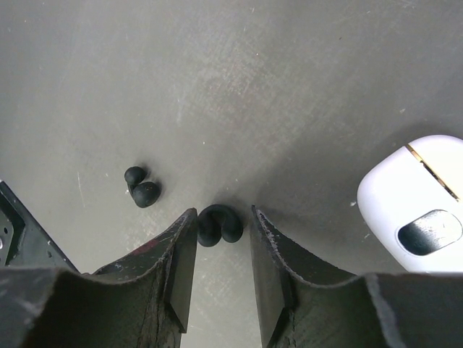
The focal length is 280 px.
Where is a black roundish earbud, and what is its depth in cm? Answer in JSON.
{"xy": [219, 221], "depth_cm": 15.7}
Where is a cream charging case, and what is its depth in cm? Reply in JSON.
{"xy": [409, 196], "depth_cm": 9.8}
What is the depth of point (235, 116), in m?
0.146
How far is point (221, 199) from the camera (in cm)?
16.0
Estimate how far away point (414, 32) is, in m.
0.106
